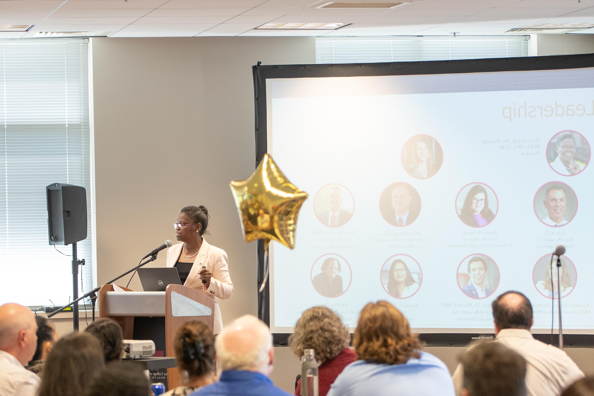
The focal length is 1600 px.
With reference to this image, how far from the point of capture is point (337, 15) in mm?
13599

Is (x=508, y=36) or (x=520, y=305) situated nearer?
(x=520, y=305)

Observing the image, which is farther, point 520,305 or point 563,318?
point 563,318

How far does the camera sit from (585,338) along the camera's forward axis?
12790 mm

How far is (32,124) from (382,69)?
375 cm

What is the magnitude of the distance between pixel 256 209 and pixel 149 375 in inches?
68.9

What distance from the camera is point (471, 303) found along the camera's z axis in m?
13.1

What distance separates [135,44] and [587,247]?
486 centimetres

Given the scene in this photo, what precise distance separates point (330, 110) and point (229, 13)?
1.22 m

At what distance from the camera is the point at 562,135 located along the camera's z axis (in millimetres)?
12888

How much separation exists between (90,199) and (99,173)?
0.41 meters

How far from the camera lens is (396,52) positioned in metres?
16.4

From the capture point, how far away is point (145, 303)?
10651 mm

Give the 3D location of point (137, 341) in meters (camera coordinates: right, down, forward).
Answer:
(-0.95, 0.86, 9.49)

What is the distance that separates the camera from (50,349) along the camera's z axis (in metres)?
6.76

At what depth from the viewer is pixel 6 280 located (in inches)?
594

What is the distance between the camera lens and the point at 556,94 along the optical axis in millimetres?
12931

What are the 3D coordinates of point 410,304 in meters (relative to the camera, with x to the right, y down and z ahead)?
(0.94, 0.88, 13.26)

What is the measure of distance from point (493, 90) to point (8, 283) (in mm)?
5056

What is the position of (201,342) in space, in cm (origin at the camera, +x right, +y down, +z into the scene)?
(-37, 56, 618)

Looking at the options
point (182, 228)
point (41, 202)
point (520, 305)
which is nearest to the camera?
point (520, 305)

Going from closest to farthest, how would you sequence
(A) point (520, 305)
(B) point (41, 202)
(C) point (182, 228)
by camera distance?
(A) point (520, 305), (C) point (182, 228), (B) point (41, 202)

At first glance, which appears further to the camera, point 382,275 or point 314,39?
point 314,39
